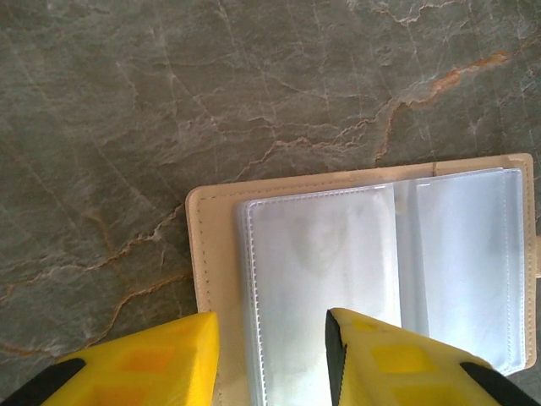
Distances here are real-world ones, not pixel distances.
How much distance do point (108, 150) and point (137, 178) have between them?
0.035 feet

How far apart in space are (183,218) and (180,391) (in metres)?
0.050

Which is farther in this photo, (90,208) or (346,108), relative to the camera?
(346,108)

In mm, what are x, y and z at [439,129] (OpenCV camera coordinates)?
(74, -31, 140)

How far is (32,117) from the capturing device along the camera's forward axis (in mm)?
86

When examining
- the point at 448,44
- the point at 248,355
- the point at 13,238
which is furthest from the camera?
the point at 448,44

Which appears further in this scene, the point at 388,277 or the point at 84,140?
the point at 388,277

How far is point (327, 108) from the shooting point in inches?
4.68

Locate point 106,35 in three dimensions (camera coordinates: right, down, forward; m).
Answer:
(-0.044, -0.047, 0.091)

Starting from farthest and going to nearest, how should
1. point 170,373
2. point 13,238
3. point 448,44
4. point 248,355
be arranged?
1. point 448,44
2. point 248,355
3. point 13,238
4. point 170,373

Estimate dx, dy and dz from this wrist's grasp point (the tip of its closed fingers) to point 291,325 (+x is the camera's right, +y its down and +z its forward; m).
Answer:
(0.007, 0.004, 0.012)

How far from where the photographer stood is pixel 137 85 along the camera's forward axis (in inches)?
3.73

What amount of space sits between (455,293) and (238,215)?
0.100 metres

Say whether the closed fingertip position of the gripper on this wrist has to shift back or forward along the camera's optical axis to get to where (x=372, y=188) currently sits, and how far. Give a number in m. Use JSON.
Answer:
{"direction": "forward", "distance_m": 0.022}

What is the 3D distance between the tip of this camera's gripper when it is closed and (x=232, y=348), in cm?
2.0

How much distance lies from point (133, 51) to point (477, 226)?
5.71 inches

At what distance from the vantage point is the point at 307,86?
0.116 m

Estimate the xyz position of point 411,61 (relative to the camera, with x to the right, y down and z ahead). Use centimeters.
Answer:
(5.8, -5.7, 13.3)

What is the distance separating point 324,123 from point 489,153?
0.295 feet

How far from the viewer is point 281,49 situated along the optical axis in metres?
0.111

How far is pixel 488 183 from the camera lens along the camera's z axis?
0.141 m

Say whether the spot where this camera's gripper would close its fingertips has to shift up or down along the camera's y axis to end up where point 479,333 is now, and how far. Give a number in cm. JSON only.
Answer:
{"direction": "down", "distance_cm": 2.2}

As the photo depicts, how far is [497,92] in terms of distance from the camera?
15.3cm

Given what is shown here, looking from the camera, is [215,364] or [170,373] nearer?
[170,373]

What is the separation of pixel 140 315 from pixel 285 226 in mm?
51

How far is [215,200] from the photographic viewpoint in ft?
0.319

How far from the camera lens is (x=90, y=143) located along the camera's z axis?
0.298ft
